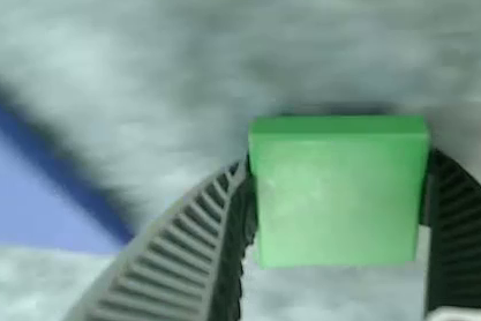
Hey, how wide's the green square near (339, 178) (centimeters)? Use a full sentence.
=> The width of the green square near (339, 178) is 3.5 centimeters.
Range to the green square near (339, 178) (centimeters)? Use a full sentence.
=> The distance between the lens and the green square near (339, 178) is 10.9 centimeters.
